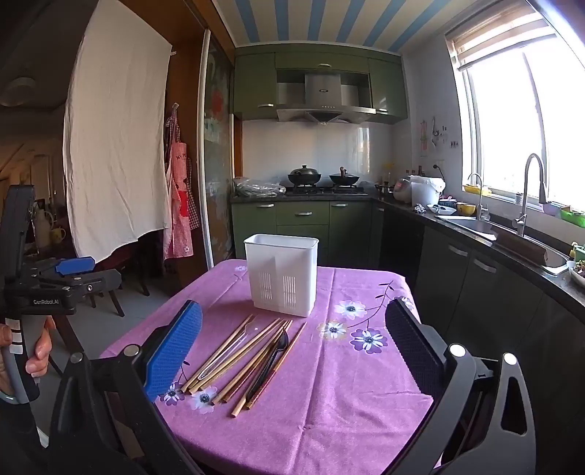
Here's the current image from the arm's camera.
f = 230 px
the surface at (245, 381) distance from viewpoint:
29.4 centimeters
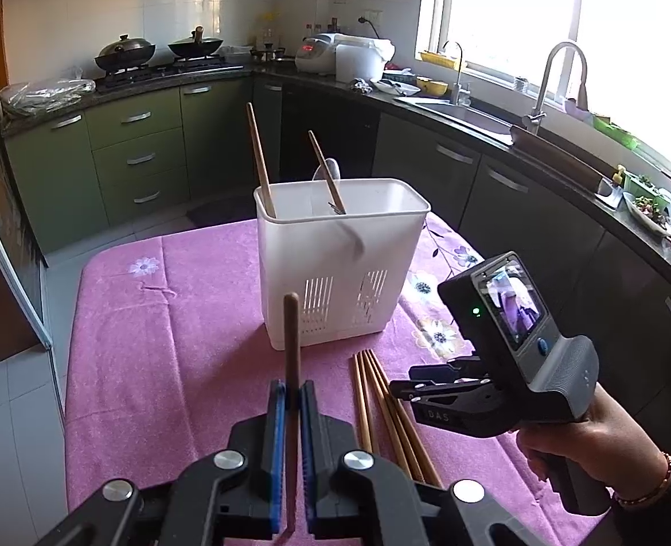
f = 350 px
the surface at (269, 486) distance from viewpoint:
6.6 centimeters
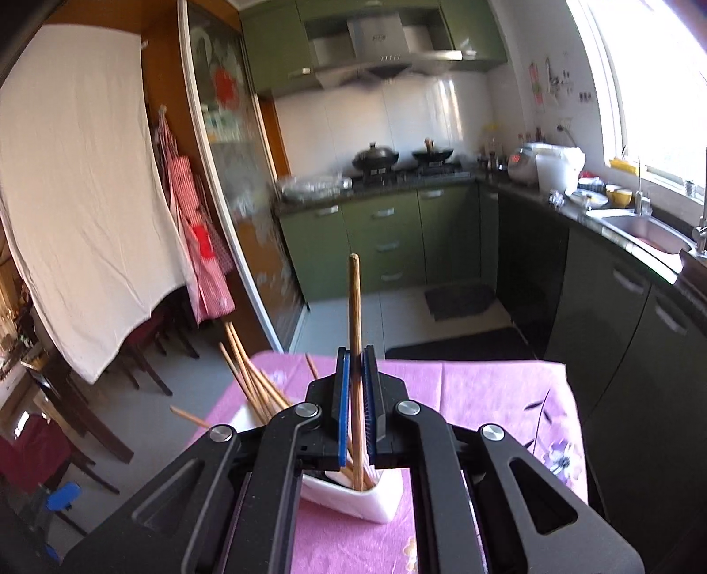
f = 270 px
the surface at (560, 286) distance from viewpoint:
82.8 centimeters
